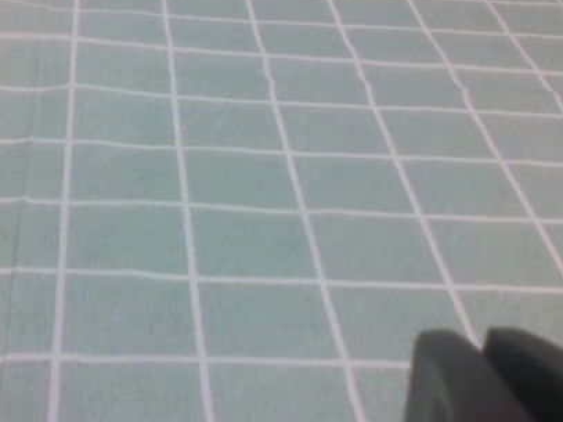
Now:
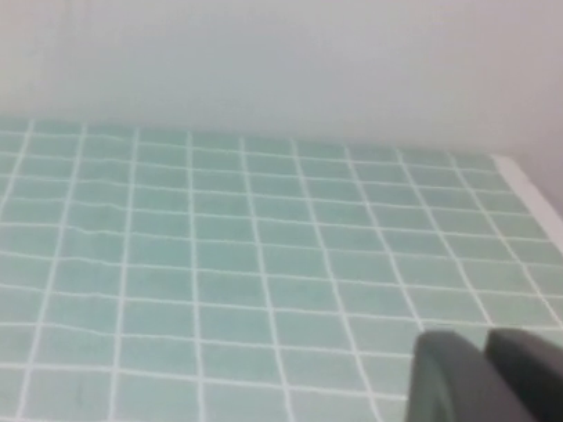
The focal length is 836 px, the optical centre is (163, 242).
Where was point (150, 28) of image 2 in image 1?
out of view
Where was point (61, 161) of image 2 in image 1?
out of view
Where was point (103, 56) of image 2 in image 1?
out of view
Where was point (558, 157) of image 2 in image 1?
out of view
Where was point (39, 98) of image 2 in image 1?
out of view
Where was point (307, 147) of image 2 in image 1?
out of view
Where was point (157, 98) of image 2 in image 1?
out of view
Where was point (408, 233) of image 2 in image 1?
out of view
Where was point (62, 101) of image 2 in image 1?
out of view
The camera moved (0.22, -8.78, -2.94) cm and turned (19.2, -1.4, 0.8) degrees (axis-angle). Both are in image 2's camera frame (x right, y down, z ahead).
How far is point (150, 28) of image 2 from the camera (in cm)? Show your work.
Match in image 1: out of view, so can't triangulate
Estimated depth ~ 82.9 cm
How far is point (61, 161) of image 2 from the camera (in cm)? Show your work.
Match in image 1: out of view, so can't triangulate
Estimated depth ~ 81.6 cm
